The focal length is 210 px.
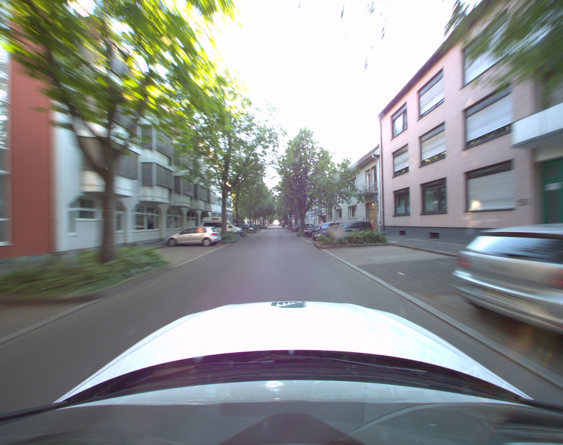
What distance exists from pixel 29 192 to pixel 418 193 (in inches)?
800

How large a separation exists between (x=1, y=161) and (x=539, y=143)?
22.4 metres

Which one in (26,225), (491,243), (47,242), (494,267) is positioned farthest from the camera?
(47,242)

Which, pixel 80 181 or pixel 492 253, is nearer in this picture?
pixel 492 253

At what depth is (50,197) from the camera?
409 inches

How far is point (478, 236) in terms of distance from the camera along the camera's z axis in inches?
137

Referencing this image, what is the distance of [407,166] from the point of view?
49.1ft

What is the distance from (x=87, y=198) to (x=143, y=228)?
5524mm

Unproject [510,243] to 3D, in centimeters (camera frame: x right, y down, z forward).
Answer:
(313, 29, 283)

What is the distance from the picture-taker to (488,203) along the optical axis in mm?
9214

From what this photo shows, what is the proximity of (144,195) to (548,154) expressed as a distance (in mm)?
21788

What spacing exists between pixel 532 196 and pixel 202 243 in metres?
17.5

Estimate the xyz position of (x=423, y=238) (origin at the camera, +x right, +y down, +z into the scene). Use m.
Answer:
(9.03, 1.01, 13.28)

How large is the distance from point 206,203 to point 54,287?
26601mm

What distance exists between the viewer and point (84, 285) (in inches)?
195

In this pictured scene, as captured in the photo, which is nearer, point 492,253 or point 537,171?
point 492,253

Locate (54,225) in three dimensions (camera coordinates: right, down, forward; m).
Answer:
(-10.96, 0.15, 10.50)

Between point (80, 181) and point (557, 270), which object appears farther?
point (80, 181)

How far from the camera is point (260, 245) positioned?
15833 millimetres

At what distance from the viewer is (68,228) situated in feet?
36.1

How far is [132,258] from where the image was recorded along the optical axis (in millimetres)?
6388

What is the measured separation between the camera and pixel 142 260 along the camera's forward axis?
6768 millimetres

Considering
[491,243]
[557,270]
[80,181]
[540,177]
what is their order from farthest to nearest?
1. [80,181]
2. [540,177]
3. [491,243]
4. [557,270]
